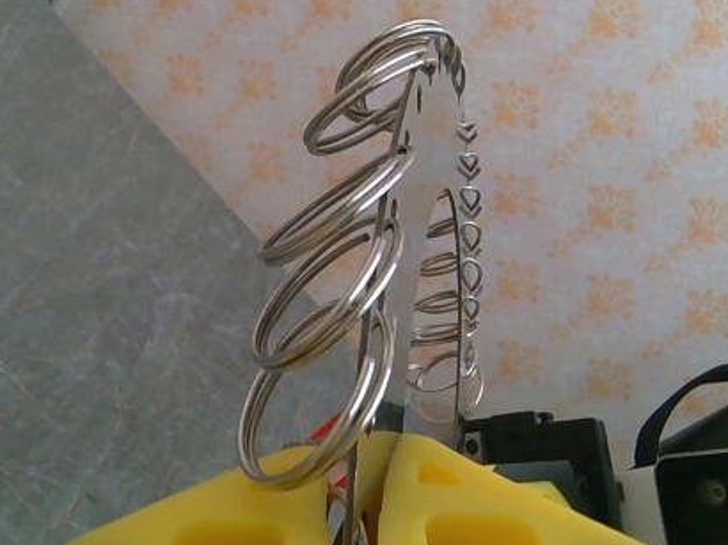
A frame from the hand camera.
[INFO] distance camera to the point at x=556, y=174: 70.5 cm
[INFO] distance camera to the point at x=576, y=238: 72.0 cm
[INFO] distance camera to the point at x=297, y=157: 78.1 cm
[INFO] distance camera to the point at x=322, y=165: 77.6 cm
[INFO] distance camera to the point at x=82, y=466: 44.5 cm
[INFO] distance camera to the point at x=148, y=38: 79.1 cm
